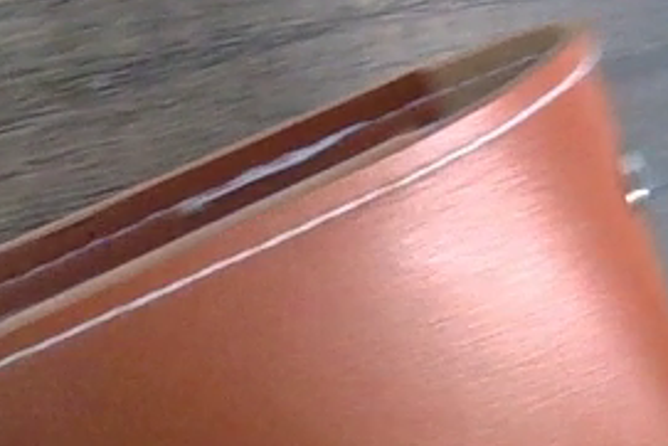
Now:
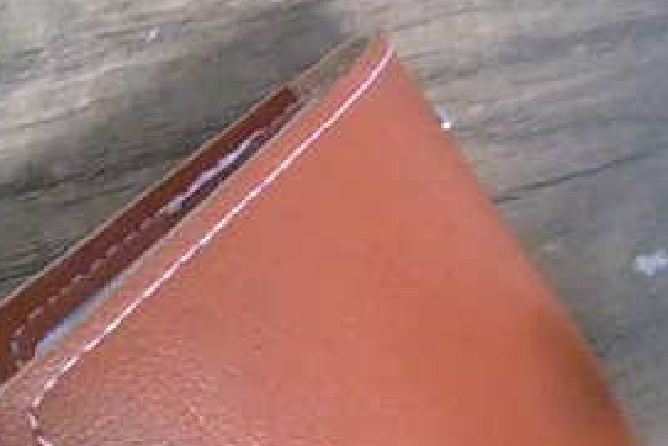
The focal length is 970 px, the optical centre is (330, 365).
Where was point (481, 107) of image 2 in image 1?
hidden
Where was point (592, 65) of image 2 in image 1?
hidden
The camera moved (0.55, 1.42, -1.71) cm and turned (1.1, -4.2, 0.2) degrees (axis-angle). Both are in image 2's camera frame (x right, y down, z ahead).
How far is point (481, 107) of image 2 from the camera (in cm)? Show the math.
Same point in image 1: hidden, so can't triangulate
Depth ≈ 15.8 cm
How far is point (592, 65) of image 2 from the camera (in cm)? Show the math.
Same point in image 1: hidden, so can't triangulate
Depth ≈ 17.2 cm
